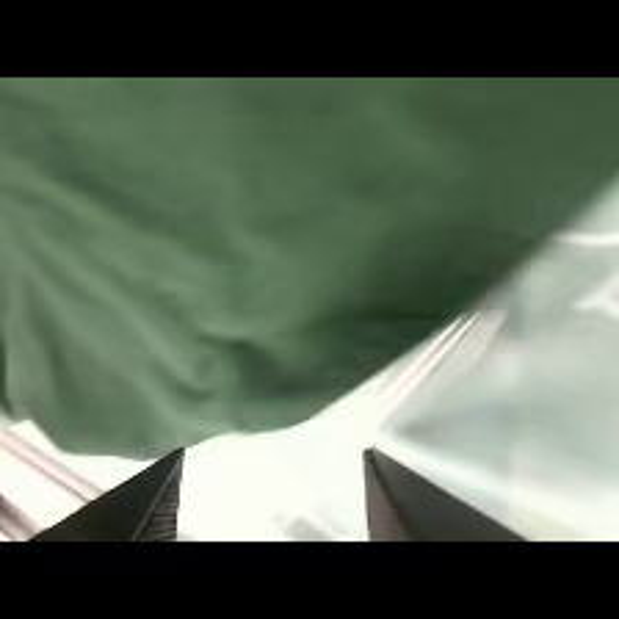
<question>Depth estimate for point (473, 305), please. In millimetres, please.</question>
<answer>139 millimetres or so.</answer>
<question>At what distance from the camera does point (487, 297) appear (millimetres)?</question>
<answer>135 millimetres, roughly.</answer>
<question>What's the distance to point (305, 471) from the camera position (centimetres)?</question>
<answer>Roughly 22.7 centimetres from the viewpoint.</answer>
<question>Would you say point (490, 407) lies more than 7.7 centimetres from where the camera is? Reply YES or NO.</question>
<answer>YES</answer>
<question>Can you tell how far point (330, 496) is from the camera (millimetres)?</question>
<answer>The camera is 225 millimetres from point (330, 496).</answer>
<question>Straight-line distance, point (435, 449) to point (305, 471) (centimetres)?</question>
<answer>It comes to 6.4 centimetres.</answer>
